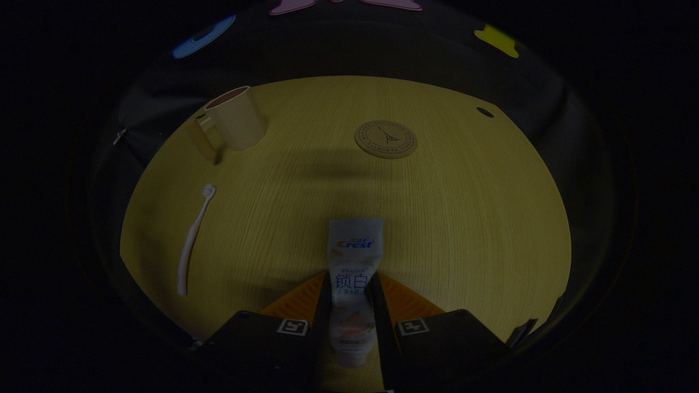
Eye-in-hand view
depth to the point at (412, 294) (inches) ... 4.0
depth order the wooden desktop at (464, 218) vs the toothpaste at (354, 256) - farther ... wooden desktop
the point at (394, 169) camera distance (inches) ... 8.3
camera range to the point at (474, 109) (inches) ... 12.6
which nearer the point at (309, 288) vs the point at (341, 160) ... point at (309, 288)
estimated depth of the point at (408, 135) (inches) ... 9.6
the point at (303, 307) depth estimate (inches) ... 3.5
